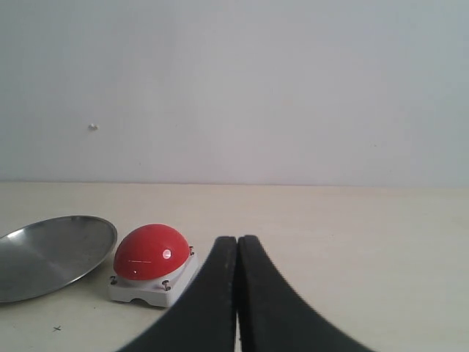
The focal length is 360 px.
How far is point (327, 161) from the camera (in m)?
0.683
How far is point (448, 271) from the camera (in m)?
0.447
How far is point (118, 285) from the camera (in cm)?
42.4
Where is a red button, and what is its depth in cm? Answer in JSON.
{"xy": [154, 249], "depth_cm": 42.3}
